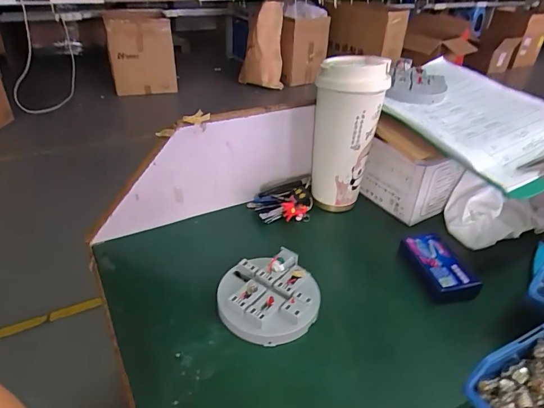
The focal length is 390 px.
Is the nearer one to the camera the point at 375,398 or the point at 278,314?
the point at 375,398

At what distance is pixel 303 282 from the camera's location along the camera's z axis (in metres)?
0.413

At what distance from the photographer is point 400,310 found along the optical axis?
42.4 cm

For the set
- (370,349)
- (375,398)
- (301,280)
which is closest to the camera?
(375,398)

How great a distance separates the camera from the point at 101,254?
18.29 inches

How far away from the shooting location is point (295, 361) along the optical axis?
0.357 meters

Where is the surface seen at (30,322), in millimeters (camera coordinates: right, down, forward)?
(-793, 389, 1289)

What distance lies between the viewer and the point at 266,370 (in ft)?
1.153

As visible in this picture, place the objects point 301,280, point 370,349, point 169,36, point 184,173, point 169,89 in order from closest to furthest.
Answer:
point 370,349 → point 301,280 → point 184,173 → point 169,36 → point 169,89

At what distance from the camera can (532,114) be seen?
0.516 meters

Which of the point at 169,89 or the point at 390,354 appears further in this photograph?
the point at 169,89

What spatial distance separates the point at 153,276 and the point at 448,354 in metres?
0.332

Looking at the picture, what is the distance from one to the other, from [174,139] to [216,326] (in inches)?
8.54

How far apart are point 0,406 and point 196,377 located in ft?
0.497

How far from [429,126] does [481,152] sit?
0.074 metres

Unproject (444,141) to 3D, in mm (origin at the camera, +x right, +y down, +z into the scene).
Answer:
(206, -74, 468)

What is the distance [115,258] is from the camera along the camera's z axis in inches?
18.37

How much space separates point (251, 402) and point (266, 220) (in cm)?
24.4

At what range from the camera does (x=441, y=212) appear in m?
0.563

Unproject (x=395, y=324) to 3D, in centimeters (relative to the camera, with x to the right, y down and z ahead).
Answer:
(12.5, 12.3, 40.0)

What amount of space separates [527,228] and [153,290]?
1.573ft

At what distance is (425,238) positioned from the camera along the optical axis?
484 millimetres

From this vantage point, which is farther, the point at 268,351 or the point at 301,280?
the point at 301,280
